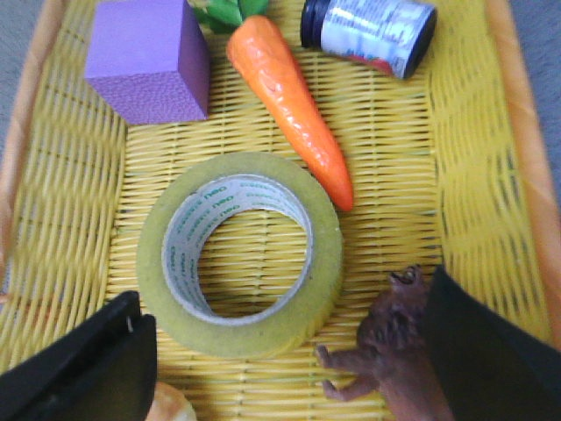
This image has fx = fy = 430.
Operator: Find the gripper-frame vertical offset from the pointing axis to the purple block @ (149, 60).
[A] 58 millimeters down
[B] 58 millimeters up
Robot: B
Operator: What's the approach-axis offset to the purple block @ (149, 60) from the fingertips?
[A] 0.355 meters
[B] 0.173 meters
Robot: B
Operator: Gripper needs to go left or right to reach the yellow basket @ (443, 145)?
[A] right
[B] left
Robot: A
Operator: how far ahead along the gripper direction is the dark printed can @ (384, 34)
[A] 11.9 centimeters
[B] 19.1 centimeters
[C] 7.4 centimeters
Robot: B
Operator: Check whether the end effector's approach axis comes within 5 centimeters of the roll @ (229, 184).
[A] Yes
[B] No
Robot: A
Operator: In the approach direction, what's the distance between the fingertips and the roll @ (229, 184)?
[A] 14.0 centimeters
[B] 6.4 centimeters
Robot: A
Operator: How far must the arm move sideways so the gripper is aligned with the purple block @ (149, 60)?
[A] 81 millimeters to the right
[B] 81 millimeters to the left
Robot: B
